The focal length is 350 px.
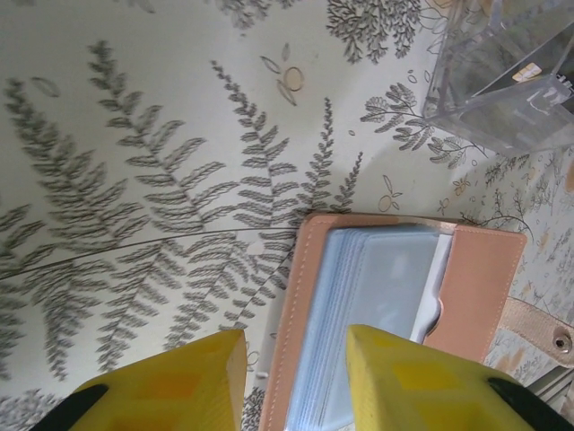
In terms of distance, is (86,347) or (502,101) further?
(502,101)

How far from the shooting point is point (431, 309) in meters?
0.19

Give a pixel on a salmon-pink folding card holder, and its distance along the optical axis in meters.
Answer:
(386, 296), 0.155 meters

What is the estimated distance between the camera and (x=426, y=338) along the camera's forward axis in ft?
0.64

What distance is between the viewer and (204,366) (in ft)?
0.23

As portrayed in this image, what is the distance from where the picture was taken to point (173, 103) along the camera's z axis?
0.308ft

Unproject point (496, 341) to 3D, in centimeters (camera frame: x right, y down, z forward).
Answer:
(18.6, 11.3, 31.2)

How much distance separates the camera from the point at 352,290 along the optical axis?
141 mm

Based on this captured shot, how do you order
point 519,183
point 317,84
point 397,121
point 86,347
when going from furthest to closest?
1. point 519,183
2. point 397,121
3. point 317,84
4. point 86,347

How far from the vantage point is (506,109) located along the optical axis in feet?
0.51

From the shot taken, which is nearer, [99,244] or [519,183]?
[99,244]

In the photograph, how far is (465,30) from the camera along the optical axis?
0.15 metres

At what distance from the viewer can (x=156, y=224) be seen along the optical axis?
0.10 meters

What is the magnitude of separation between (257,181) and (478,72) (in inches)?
4.37

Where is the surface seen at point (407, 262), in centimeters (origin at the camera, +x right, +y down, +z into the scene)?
(5.3, 2.1, 15.7)

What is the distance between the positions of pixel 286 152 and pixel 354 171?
1.40 inches

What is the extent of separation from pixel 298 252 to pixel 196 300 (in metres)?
0.04

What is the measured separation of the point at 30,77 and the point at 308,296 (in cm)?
10.8

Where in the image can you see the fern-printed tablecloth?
(134, 135)
